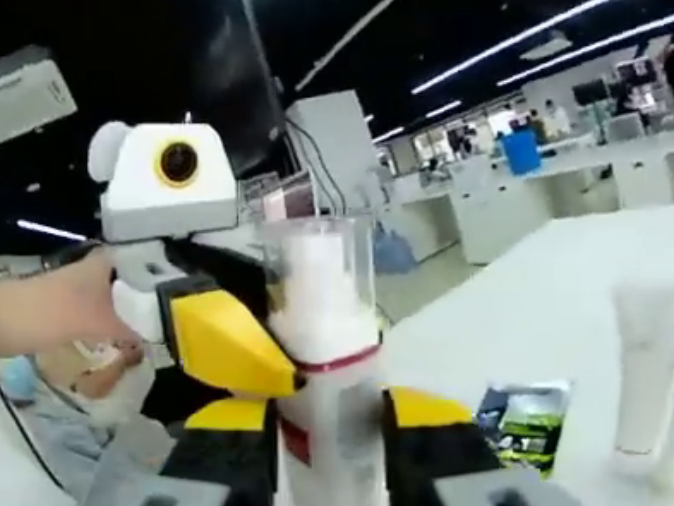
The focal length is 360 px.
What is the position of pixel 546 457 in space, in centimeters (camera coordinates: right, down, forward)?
(20.9, 20.8, 27.4)

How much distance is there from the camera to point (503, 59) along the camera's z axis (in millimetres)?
4400

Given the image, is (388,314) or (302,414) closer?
(302,414)

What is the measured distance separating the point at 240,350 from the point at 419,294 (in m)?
2.970

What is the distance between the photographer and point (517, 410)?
0.362m

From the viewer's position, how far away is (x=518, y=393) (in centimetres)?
39.1

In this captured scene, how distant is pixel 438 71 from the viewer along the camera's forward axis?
183.44 inches

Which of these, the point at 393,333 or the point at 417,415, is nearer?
the point at 417,415

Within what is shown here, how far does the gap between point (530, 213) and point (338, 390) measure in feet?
9.368

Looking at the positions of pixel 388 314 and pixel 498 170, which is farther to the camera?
pixel 498 170

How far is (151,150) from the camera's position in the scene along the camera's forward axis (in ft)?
0.542

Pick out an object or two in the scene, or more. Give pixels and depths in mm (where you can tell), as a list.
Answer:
- green sachet (527,421): 338 mm
- white tube (638,369)

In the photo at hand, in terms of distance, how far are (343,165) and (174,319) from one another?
463.5cm

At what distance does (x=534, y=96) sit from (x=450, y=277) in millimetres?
3801

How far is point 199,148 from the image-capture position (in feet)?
0.597

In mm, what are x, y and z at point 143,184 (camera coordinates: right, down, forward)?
(-101, -35, 165)

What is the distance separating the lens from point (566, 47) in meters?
3.830

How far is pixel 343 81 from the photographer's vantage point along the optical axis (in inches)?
182.98
